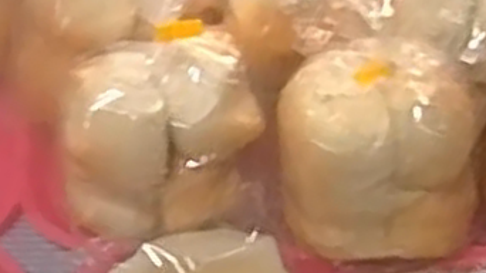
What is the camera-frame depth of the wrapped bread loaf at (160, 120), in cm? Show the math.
Edge pixels: (166, 25), (166, 234)
True size parallel to the image plane ≈ 11.8 cm
Size in pixels = 234 - 25 = 209 px
Focal length ≈ 1020 px
Distance = focal length × true size / size in pixels = 1020 × 11.8 / 209 = 57.6 cm
